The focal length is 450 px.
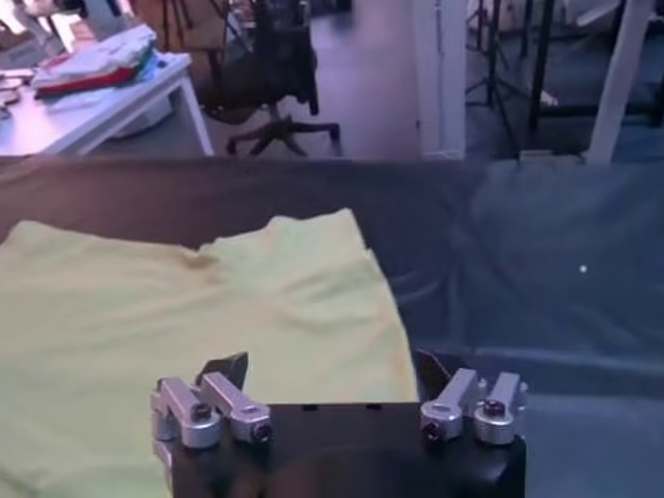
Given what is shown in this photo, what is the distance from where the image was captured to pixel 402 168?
0.571 metres

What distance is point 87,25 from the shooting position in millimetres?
2530

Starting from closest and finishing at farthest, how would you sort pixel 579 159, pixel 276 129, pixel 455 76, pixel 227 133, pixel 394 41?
pixel 455 76, pixel 579 159, pixel 276 129, pixel 227 133, pixel 394 41

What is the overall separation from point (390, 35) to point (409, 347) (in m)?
3.855

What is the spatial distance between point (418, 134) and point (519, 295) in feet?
6.819

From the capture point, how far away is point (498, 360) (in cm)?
34.3

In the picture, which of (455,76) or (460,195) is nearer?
(460,195)

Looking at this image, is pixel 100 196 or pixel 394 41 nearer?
pixel 100 196

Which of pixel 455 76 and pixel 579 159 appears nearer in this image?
pixel 455 76

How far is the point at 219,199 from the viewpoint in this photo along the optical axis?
0.585 metres

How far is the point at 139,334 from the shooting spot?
418 millimetres

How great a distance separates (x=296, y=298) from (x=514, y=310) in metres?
0.190

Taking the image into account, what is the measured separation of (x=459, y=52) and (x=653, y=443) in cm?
98.7

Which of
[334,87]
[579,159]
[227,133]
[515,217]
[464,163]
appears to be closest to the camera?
[515,217]

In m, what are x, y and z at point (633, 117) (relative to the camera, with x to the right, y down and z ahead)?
(1.374, -0.601, 2.095)

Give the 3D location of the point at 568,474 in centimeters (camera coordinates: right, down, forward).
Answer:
(14.4, 13.8, 27.5)

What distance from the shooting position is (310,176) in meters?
0.590

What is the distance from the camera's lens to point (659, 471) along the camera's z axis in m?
0.269

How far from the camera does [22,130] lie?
0.952 meters

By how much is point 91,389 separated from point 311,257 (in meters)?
0.237

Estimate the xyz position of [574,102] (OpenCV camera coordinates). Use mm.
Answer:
(1233, -748, 2333)

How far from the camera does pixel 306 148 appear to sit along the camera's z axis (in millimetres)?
2404

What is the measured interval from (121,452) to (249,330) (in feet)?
0.452
